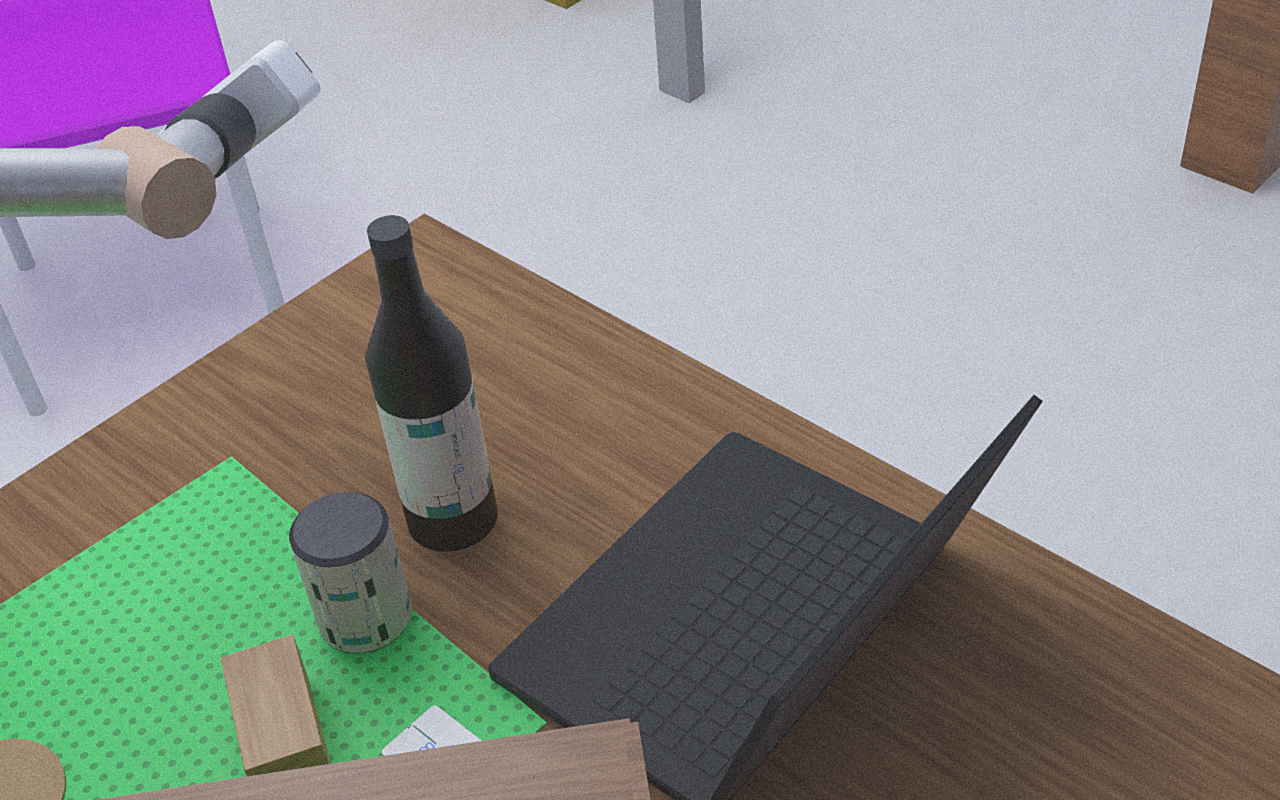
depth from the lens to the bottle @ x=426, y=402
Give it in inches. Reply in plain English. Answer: The depth is 46.1 inches.
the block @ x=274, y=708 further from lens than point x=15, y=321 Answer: no
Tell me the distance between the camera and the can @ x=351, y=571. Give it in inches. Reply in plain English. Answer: Approximately 45.0 inches.
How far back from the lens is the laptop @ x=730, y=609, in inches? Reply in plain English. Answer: The depth is 47.2 inches.
